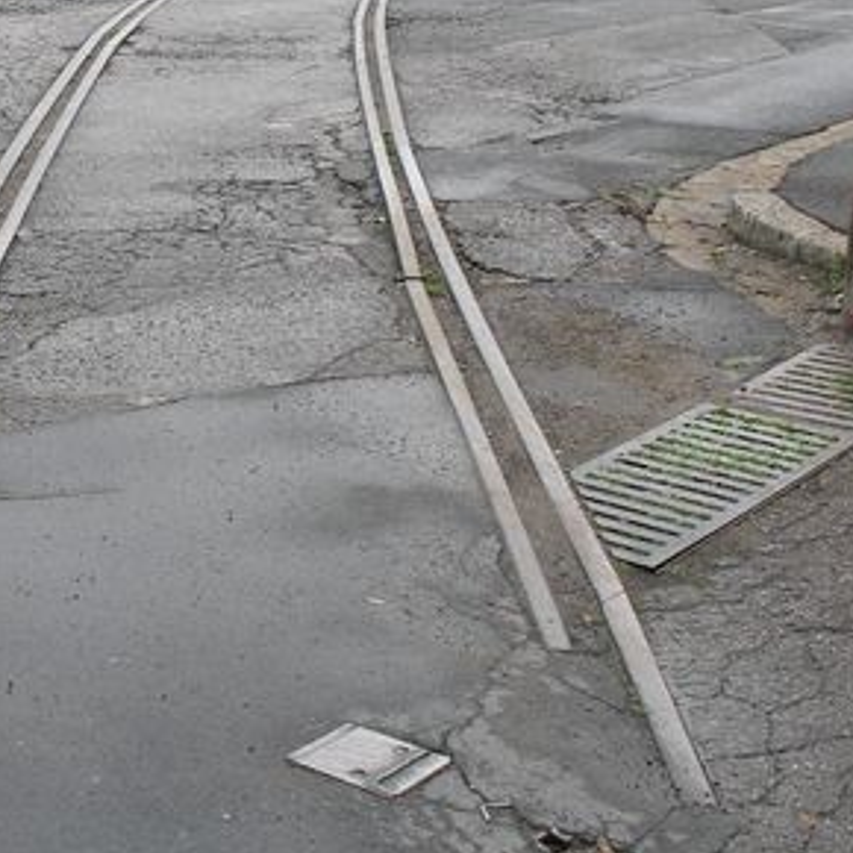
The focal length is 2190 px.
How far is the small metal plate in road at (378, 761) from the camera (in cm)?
460.2
